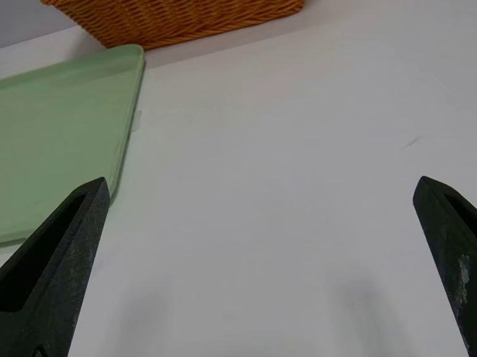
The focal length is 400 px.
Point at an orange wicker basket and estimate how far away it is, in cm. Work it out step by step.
Position in the image: (152, 15)
Endpoints: (68, 15), (287, 15)
Apparent size = 287 - 68 = 219 px
Real size ≈ 22.0 cm
Distance from the camera = focal length × real size / apparent size = 400 × 22.0 / 219 = 40.2 cm
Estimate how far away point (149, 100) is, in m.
0.361
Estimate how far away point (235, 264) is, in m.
0.215
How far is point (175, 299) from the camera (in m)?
0.210
